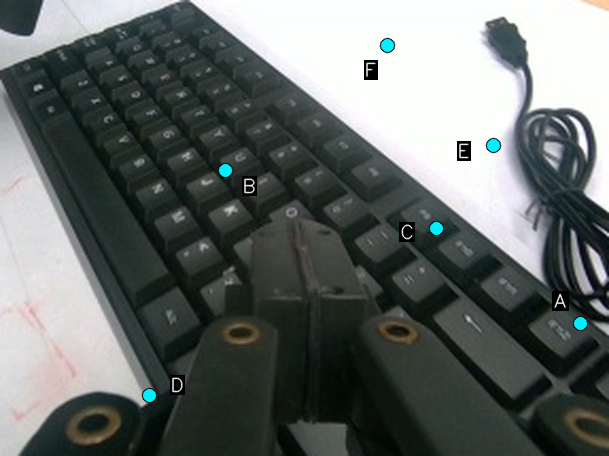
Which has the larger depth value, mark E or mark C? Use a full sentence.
Comparing mark E with mark C, the object at greater depth is mark E.
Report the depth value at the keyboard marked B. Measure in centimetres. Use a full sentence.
The estimated depth of the keyboard marked B from the camera is 19.4 cm.
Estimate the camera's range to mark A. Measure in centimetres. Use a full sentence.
In camera coordinates, mark A has a depth of 15.7 cm.
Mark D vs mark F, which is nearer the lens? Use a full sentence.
In this photo, of mark D and mark F, the one closer to the camera is mark D.
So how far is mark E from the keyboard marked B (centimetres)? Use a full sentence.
The 3D distance between mark E and the keyboard marked B comes to 13.6 cm.
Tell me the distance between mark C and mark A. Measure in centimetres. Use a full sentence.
Mark A lies at a distance from mark C of about 5.4 cm.
